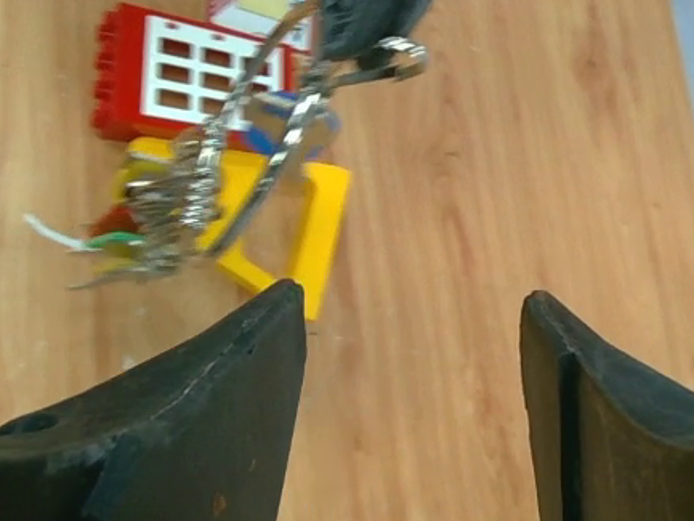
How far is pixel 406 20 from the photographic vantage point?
134mm

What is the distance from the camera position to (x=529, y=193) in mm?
524

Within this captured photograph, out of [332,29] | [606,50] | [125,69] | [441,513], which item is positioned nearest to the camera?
[332,29]

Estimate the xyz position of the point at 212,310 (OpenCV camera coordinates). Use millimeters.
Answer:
(-71, 26, 389)

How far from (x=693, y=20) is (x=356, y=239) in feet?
1.599

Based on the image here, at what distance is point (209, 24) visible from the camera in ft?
1.232

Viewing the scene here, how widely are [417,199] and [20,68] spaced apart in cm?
24.4

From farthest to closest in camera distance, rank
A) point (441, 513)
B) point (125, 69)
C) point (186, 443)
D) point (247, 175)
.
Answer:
point (441, 513), point (247, 175), point (125, 69), point (186, 443)

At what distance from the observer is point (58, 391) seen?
1.139 feet

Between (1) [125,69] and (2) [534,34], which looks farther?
(2) [534,34]

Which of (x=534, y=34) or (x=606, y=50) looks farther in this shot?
(x=606, y=50)

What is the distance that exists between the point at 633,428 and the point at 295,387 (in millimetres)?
88

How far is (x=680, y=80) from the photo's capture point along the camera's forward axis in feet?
2.159

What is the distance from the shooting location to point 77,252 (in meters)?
0.360

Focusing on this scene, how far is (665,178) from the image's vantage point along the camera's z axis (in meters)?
0.620

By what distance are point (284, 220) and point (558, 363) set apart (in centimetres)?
32.9

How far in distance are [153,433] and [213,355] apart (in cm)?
3.1

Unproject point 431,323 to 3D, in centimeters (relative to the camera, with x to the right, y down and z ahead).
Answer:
(5.8, 4.1, 45.9)

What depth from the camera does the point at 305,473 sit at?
1.313ft

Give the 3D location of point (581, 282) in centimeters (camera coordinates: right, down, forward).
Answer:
(18.9, 1.8, 53.7)

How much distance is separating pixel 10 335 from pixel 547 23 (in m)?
0.463

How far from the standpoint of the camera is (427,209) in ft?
1.549

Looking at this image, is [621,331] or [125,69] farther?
[621,331]
